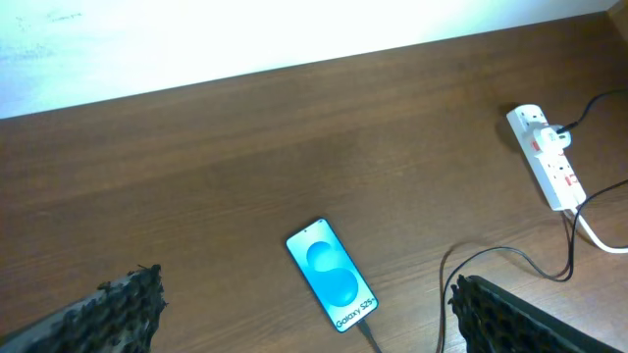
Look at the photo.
Q: How far away from the viewer does pixel (382, 138) sit? Round it.
A: 57 cm.
Q: So how far is pixel (382, 138) from pixel (354, 103)? Round it.
A: 8 cm.
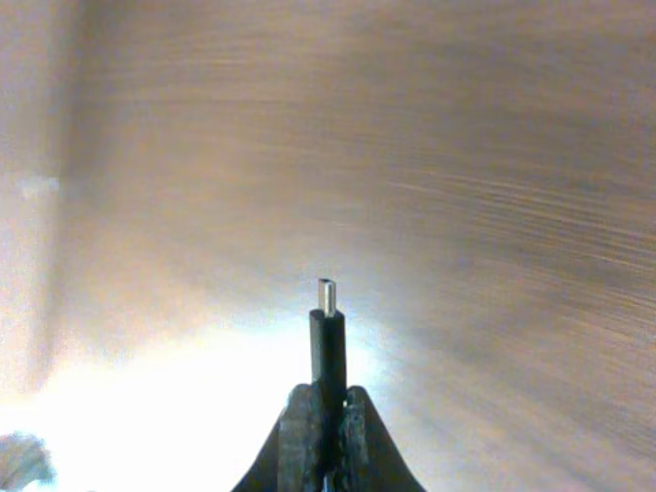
Q: How far away from the viewer does pixel (17, 274) sit? Round it.
A: 73 cm.
Q: So how far is pixel (74, 274) from pixel (58, 248)? Round it.
A: 11 cm.
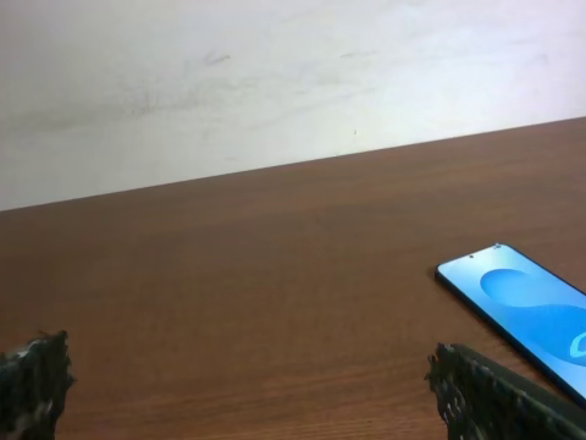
Q: How far away from the viewer does pixel (50, 358) sit? Round it.
A: 9 cm.
Q: So how far is pixel (285, 411) from pixel (47, 66)? Round it.
A: 55 cm.
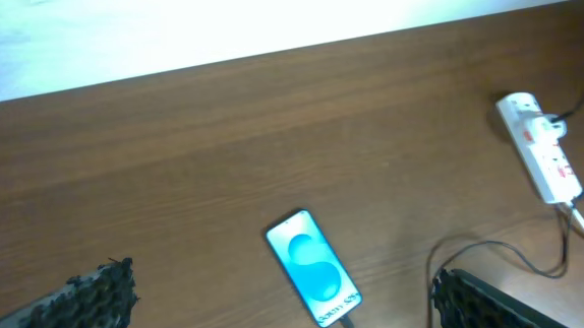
Q: How far away from the viewer does pixel (115, 270) sit? Round it.
A: 9 cm.
Q: So how far is pixel (27, 166) from pixel (510, 51)? Round it.
A: 89 cm.
